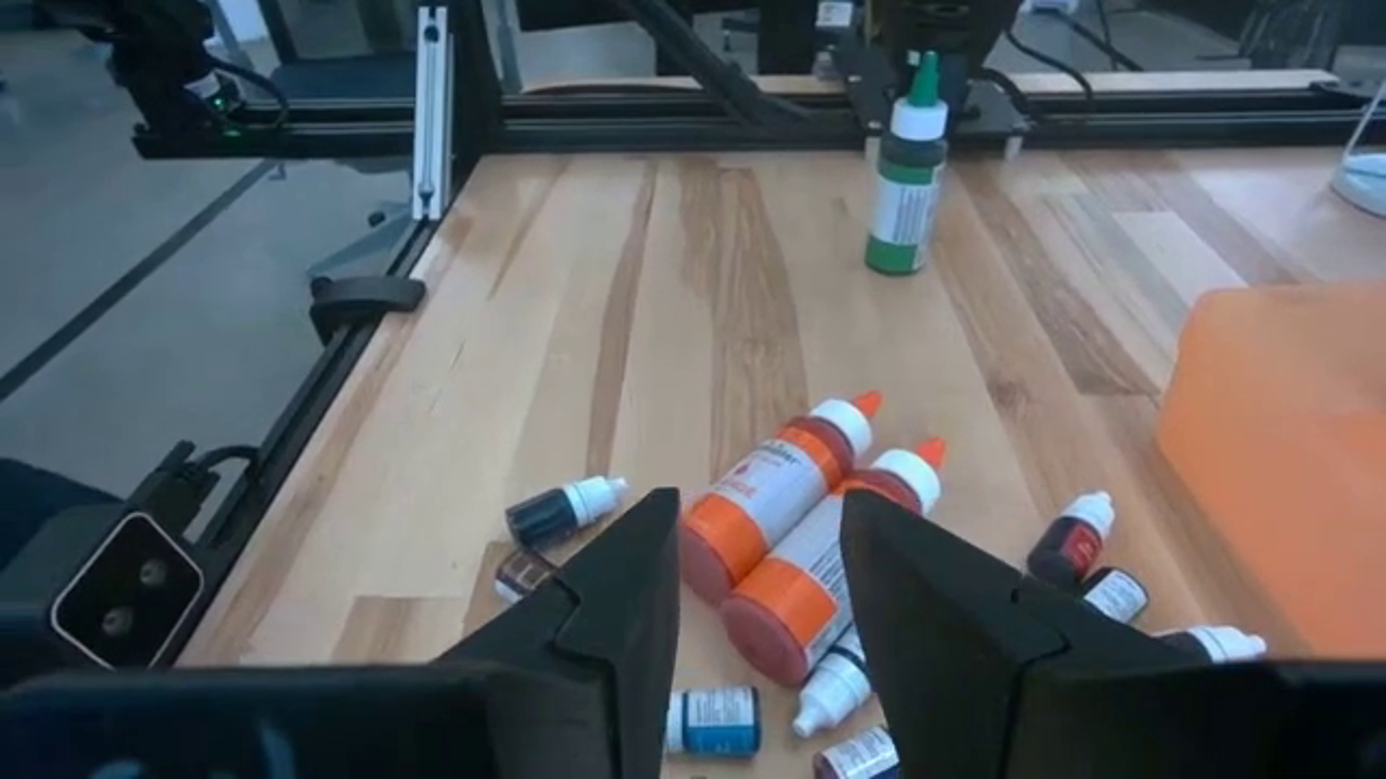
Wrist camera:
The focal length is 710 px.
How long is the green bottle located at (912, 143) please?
119 mm
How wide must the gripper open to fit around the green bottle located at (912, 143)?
34 mm
